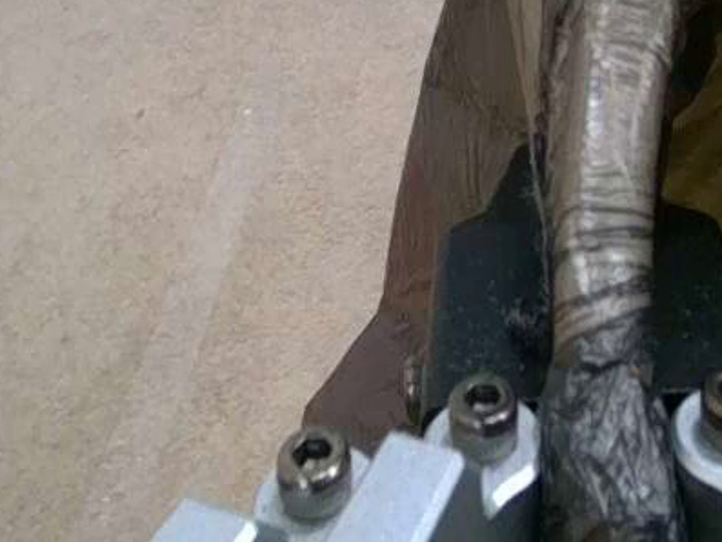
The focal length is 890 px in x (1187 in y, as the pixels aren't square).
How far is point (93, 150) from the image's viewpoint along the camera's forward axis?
0.90 m

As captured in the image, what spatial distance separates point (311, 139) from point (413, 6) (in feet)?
0.70

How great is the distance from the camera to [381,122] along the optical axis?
870mm

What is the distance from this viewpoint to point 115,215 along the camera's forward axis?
0.83m

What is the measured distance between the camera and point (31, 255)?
0.82 m

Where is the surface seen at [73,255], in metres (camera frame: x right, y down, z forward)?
(-0.242, -0.013, 0.808)

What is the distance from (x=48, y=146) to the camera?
91.7cm

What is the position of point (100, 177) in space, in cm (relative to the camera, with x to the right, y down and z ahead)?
(-24.0, -6.9, 87.4)

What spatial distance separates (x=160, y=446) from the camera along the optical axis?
0.66m

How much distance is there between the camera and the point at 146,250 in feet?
2.61

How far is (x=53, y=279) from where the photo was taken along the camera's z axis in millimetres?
791

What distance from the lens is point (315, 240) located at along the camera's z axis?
2.532 ft

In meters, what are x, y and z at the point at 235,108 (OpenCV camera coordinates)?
(-0.124, -0.125, 0.918)
